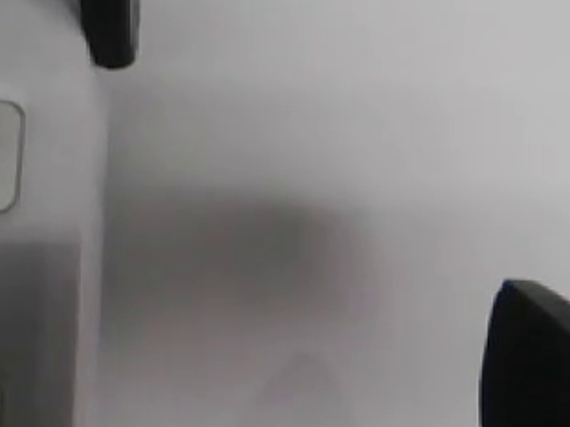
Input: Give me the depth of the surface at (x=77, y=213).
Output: It's 13.8 centimetres away.
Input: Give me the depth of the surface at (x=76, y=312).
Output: It's 13.5 centimetres away.
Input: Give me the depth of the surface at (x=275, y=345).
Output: It's 16.4 centimetres away.
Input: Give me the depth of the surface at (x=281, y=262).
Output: It's 16.6 centimetres away.
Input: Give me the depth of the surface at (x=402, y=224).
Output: It's 17.0 centimetres away.
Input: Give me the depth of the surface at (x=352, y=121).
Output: It's 17.2 centimetres away.
